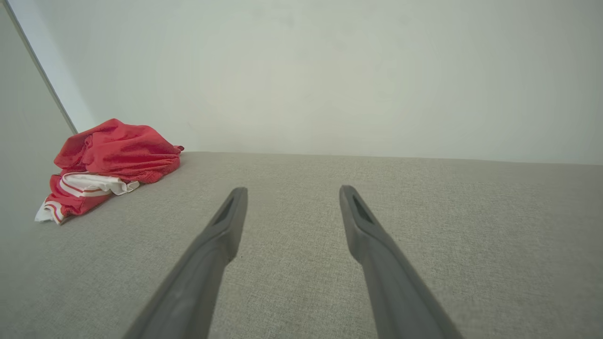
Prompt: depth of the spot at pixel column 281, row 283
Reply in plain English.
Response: From where the picture was taken, the spot at pixel column 281, row 283 is about 0.203 m away.

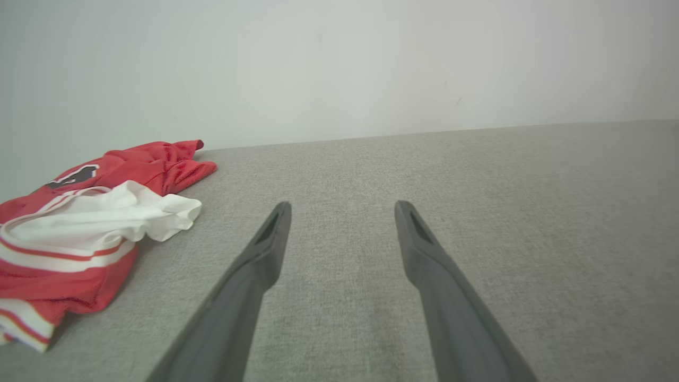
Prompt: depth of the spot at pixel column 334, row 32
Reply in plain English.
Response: From where the picture was taken, the spot at pixel column 334, row 32 is about 0.442 m away.

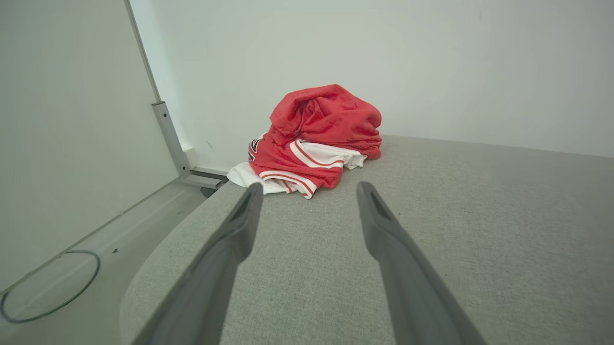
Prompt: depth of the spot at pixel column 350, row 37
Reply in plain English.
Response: From where the picture was taken, the spot at pixel column 350, row 37 is about 0.607 m away.

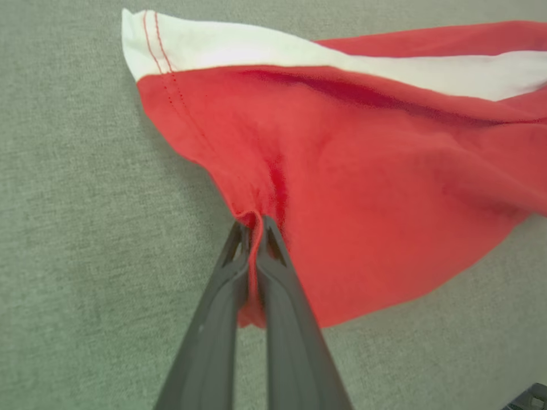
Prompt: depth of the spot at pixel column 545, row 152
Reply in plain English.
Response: From where the picture was taken, the spot at pixel column 545, row 152 is about 0.196 m away.

